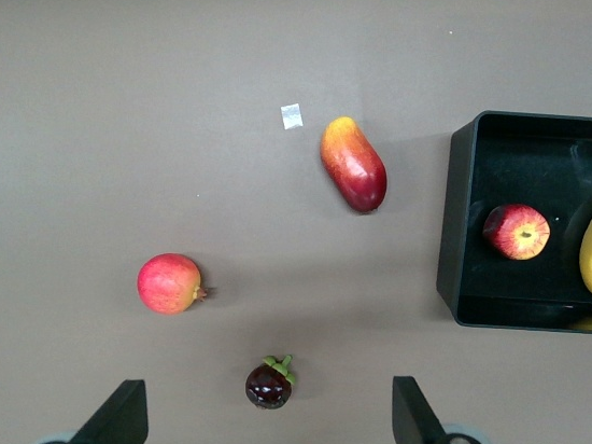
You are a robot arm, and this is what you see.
In this image, the depth of the oblong red-yellow fruit seen at <354, 166> is roughly 0.50m.
The box seen at <455, 237> sits 0.49m from the camera.
The pomegranate seen at <169, 283> is at a depth of 0.51m.
The z-distance from the camera to point <441, 128> is 0.54m.
Seen from the camera, point <576, 57> lies at a depth of 0.53m.
